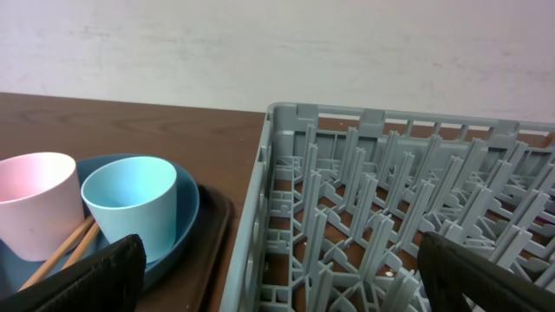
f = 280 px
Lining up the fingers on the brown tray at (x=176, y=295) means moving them nine centimetres to the left and fourteen centimetres down.
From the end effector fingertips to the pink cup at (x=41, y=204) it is twenty-three centimetres.
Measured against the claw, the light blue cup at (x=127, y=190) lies left.
